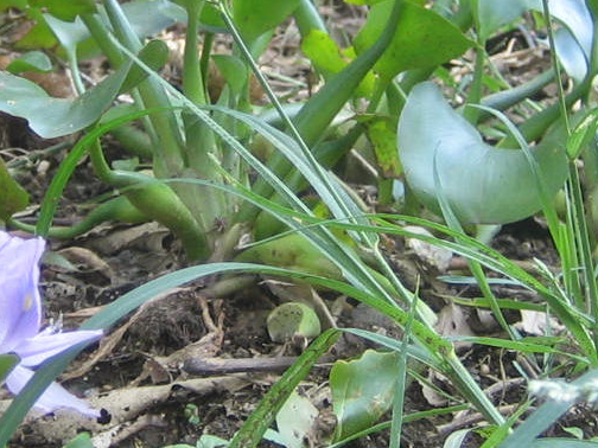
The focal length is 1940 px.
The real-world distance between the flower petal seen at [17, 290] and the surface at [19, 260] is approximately 0.9 centimetres.
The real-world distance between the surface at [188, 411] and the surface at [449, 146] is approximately 13.4 centimetres.
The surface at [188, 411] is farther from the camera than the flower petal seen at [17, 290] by 20.2 centimetres.
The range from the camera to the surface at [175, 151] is 78.8 centimetres.
